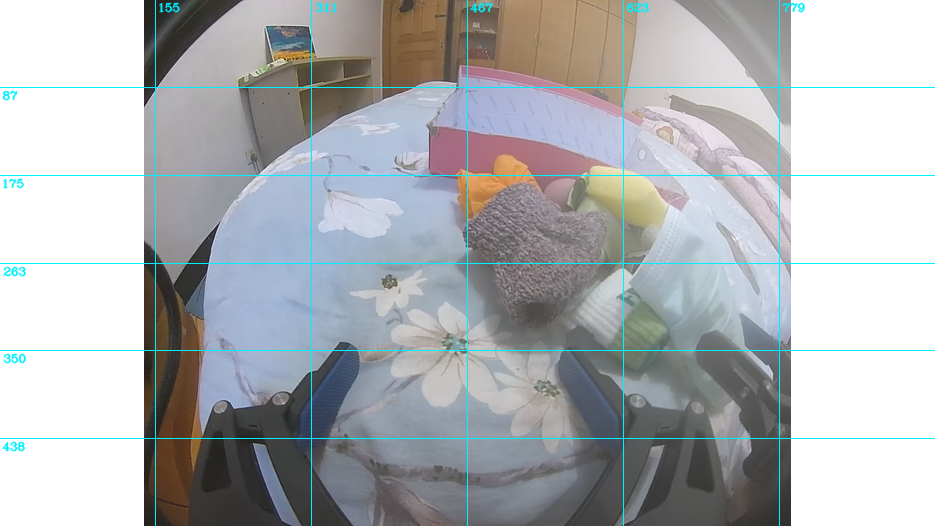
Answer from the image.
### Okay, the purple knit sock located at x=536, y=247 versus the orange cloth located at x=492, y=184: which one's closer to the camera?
the purple knit sock

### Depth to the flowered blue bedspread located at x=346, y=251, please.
5.6 inches

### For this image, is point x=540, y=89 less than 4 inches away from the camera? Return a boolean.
false

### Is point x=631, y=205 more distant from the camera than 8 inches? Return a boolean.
false

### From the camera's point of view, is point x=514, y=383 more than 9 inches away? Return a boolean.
false

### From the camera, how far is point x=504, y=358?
4.2 inches

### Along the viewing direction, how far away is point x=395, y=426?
3.2 inches

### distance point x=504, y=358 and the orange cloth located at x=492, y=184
4.5 inches

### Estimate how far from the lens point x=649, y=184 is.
4.6 inches

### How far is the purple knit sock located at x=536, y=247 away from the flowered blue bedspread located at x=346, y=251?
4.3 inches

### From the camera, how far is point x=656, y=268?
3.4 inches

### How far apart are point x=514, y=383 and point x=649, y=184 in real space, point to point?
5.8 inches

